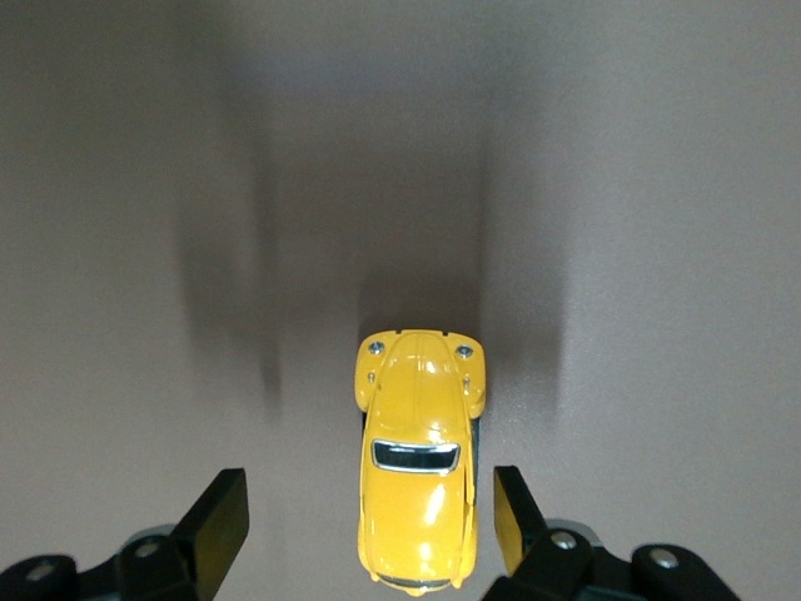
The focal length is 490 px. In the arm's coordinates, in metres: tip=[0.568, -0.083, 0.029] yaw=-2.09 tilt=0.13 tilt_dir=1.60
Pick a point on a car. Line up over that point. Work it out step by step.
Car: at (419, 482)
Spot straight below the gripper: (371, 478)
Offset right in the image ~ 0.017 m
Offset up in the image ~ 0.005 m
Image right, in the arm's axes = (cos(yaw), sin(yaw)) = (cos(-2.09), sin(-2.09)) = (-0.496, -0.868)
Image up, in the arm's axes = (-sin(yaw), cos(yaw)) = (0.868, -0.496)
Move = offset right * image right + offset up * image up = 0.017 * (-0.496, -0.868) + 0.005 * (0.868, -0.496) = (-0.004, -0.017) m
New position = tip + move = (0.568, -0.083) + (-0.004, -0.017) = (0.564, -0.100) m
Length of the move = sqrt((-0.004)**2 + (-0.017)**2) = 0.017 m
Already lined up (within 0.02 m)? 0.017 < 0.02, so yes
